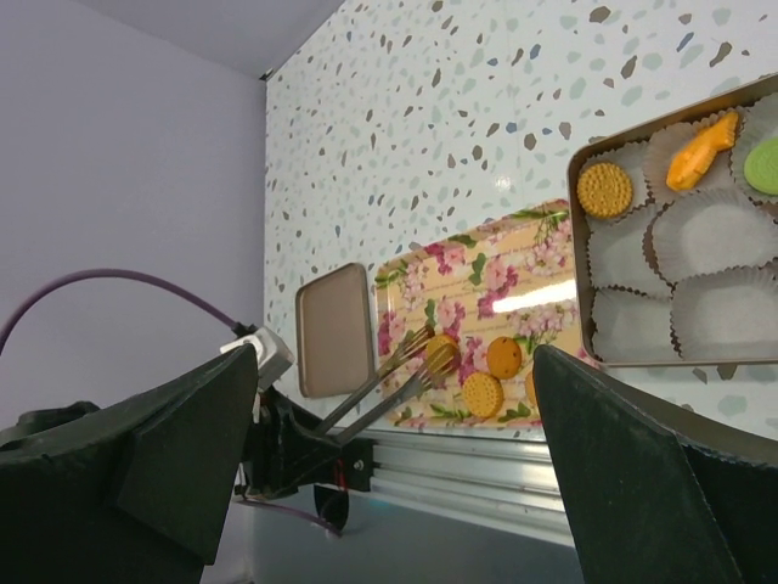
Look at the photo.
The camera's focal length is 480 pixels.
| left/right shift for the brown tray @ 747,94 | Right by 0.245 meters |
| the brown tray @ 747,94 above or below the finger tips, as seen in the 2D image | Above |
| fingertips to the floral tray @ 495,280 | 0.384 meters |
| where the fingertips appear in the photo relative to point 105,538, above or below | Above |
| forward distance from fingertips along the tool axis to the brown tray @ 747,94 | 0.240 meters |
